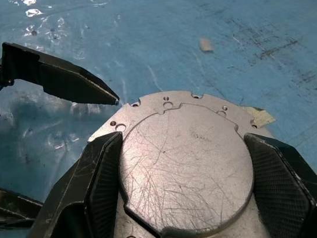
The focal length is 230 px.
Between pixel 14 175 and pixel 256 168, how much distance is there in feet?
0.428

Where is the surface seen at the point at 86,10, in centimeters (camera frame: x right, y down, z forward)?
(-8.1, -12.3, 25.7)

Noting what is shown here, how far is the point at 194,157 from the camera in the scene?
0.305 feet

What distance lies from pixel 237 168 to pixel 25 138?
5.18 inches

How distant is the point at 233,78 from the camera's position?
0.635 ft

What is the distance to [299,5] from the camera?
11.09 inches

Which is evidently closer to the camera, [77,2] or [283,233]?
[283,233]

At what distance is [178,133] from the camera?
10.1 centimetres

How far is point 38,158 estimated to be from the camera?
0.462ft

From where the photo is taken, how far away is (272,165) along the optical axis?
0.080 m

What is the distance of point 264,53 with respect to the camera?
21.6 cm

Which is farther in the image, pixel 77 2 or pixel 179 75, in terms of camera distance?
pixel 77 2

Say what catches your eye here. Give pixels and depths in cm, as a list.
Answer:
- lid [187,169]: 9.0 cm

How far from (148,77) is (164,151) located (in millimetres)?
106

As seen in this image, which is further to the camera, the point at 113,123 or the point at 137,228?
the point at 113,123

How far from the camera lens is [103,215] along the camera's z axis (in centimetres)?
7.1

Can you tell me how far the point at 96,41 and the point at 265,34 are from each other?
17.1cm

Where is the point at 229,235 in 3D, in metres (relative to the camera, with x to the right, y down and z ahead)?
(0.024, 0.039, 0.078)
